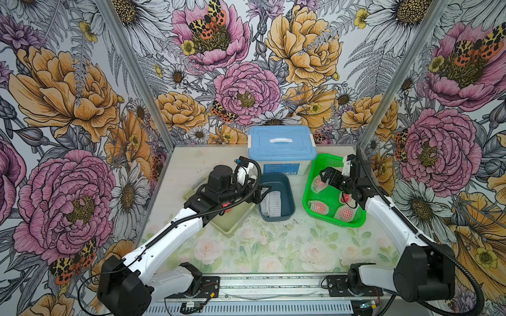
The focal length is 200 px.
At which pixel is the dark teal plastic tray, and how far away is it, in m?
(280, 182), 1.046 m
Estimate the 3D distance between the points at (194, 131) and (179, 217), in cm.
78.9
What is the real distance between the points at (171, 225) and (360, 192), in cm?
55.0
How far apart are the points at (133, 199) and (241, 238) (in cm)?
51.5
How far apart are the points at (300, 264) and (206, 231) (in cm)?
42.6
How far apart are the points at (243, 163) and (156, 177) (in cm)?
70.9
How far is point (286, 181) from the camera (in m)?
1.009
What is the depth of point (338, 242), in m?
0.869
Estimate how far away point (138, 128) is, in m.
0.940
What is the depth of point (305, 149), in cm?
97.9
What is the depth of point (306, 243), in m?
0.868
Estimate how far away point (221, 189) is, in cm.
58.8
